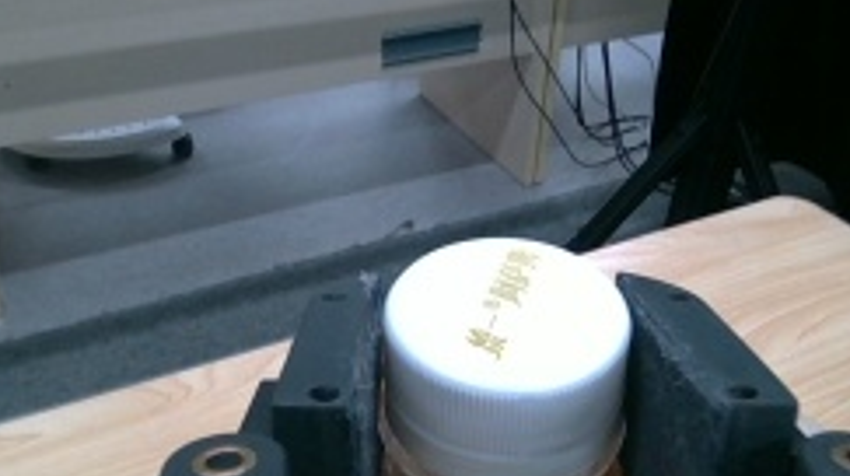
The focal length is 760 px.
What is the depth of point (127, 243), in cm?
160.8
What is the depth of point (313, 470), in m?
0.075
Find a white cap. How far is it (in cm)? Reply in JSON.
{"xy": [505, 313], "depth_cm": 9.2}
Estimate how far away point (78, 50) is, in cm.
123.3
